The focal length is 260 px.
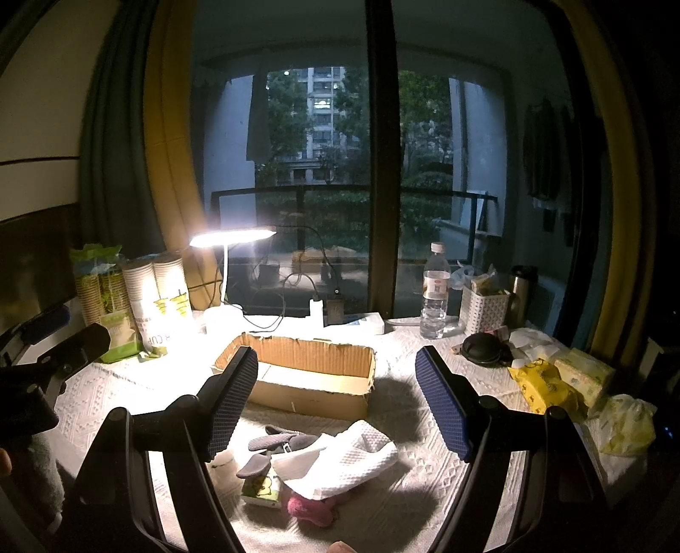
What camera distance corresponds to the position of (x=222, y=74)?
22.17 inches

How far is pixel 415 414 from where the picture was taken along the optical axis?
362mm

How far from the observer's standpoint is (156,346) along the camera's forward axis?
466 mm

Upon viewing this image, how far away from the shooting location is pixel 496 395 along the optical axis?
0.37 metres

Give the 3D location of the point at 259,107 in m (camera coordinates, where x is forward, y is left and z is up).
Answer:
(0.612, 0.220, 0.488)

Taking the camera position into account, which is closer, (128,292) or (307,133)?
(128,292)

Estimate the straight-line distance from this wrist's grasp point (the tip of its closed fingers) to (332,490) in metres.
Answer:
0.19

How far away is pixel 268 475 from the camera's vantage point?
236 millimetres

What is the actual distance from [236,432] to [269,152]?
67.2 centimetres

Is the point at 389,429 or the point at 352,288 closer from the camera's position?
the point at 389,429

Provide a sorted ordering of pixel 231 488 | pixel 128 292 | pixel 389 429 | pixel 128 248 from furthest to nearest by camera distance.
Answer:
pixel 128 248
pixel 128 292
pixel 389 429
pixel 231 488

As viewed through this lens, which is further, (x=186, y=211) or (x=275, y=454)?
(x=186, y=211)

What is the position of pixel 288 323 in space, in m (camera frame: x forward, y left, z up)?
(0.666, 0.125, -0.118)

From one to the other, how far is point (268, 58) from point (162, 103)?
34.8 cm

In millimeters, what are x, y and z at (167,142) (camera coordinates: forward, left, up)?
(474, 409, 328)

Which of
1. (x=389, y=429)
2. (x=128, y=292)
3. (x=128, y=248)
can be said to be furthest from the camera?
(x=128, y=248)

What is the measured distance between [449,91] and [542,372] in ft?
2.63

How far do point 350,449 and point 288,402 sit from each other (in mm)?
138

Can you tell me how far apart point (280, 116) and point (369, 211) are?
376 mm

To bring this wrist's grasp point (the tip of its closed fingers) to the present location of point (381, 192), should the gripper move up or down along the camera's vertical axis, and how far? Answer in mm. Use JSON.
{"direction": "up", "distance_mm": 256}

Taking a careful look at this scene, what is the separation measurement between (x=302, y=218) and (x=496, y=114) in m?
0.76

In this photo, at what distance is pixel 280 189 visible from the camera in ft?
2.26

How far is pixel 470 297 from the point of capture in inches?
22.29

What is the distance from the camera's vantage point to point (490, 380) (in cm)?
41.2

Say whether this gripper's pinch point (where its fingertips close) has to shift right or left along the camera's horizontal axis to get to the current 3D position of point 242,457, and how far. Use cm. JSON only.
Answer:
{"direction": "left", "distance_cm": 13.0}

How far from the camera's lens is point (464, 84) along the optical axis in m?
0.60

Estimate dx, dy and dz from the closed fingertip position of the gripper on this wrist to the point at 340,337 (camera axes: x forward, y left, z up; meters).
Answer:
(0.471, -0.007, -0.102)
